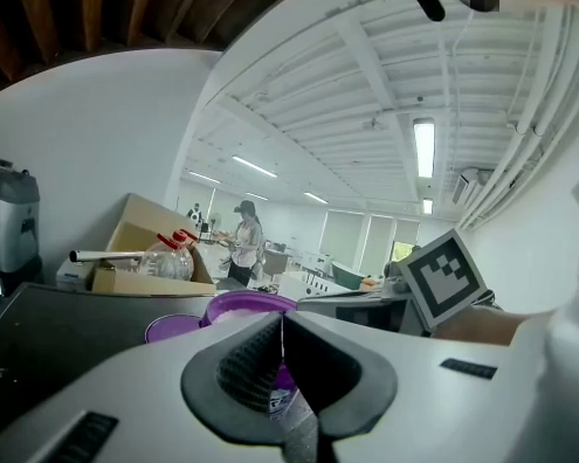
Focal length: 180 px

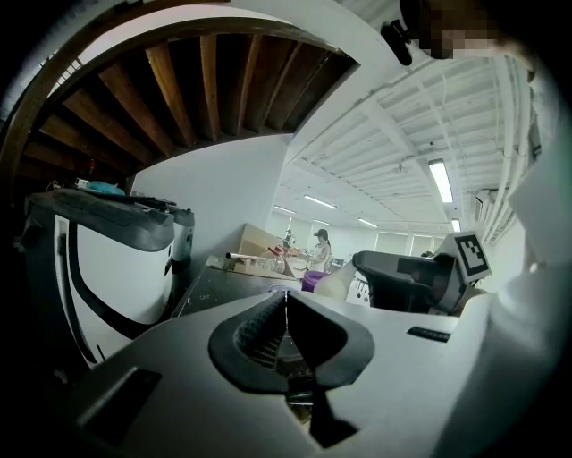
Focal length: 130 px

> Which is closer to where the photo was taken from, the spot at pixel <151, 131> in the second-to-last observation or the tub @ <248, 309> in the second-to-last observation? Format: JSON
{"value": "tub @ <248, 309> in the second-to-last observation"}
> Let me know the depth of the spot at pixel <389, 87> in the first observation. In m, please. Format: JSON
{"value_m": 1.2}
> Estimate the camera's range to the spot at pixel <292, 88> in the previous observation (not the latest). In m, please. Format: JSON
{"value_m": 1.6}
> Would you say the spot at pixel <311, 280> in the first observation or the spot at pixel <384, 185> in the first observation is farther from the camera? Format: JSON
{"value": "spot at pixel <384, 185> in the first observation"}
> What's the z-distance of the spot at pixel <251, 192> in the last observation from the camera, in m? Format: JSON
{"value_m": 1.6}
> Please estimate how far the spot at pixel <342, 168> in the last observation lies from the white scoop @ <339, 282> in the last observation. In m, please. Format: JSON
{"value_m": 2.8}
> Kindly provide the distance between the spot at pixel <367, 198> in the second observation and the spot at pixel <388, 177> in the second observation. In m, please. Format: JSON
{"value_m": 1.1}
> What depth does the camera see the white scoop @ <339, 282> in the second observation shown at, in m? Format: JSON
{"value_m": 0.2}
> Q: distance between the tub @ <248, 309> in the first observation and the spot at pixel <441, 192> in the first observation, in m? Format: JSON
{"value_m": 3.9}
